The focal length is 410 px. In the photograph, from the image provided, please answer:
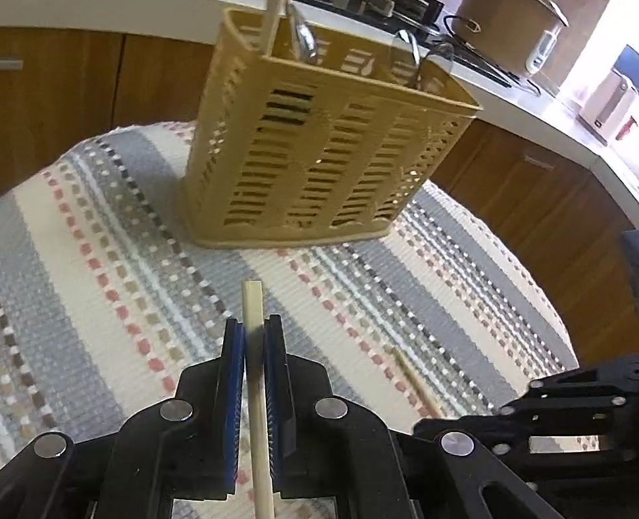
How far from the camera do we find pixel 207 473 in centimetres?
6.6

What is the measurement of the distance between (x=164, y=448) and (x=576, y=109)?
63.67 inches

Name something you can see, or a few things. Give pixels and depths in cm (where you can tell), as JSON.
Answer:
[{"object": "upright chopstick", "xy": [277, 0], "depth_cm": 14.4}, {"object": "rice cooker", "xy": [509, 14], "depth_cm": 76.1}, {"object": "tan slotted basket", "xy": [322, 152], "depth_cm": 23.8}, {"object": "round table", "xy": [45, 296], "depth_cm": 19.9}, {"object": "pale wooden chopstick", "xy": [260, 454]}]

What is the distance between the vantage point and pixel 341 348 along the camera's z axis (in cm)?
27.2

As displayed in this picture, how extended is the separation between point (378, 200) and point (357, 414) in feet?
0.804

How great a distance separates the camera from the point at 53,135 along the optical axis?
37.6cm

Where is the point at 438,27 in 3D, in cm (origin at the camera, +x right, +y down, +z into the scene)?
(27.8, -49.1, 74.8)

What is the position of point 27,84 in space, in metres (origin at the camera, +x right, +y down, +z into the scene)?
(-0.298, -0.182, 0.310)

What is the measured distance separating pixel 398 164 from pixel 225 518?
0.249 meters

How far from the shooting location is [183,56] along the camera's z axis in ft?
1.194

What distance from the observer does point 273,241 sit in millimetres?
298

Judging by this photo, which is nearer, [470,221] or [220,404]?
[220,404]

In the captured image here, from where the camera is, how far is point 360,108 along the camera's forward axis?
219 millimetres

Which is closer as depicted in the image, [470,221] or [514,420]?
[514,420]

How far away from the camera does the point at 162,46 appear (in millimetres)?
344

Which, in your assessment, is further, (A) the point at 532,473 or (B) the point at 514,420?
(B) the point at 514,420

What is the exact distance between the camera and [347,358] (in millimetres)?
269

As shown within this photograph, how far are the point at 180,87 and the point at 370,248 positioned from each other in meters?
0.267
